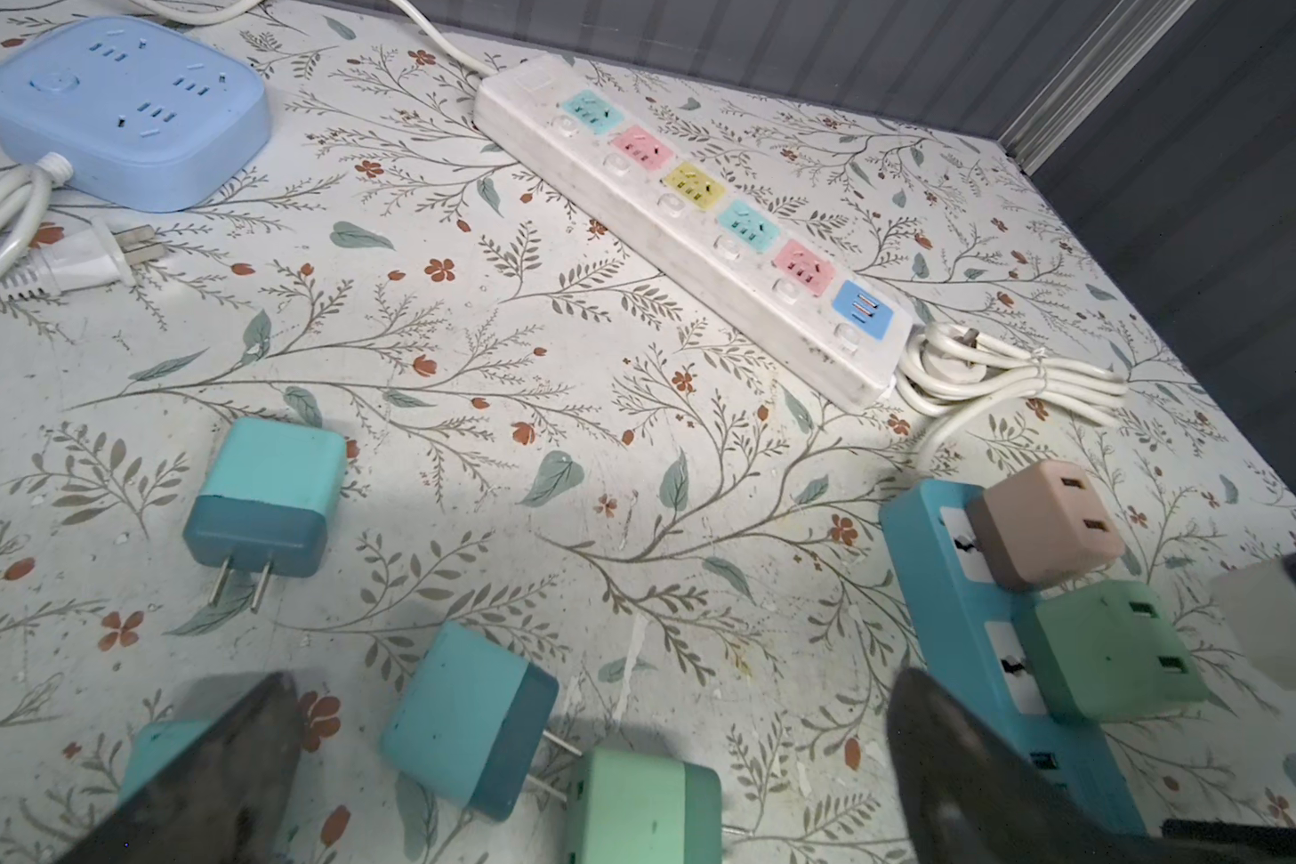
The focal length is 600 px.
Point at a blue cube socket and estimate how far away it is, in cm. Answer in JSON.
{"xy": [459, 738], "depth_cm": 18.3}
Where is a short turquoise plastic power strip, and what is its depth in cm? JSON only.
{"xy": [962, 609], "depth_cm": 26.6}
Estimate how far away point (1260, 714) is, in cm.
31.3
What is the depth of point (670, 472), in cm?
29.2
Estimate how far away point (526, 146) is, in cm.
38.1
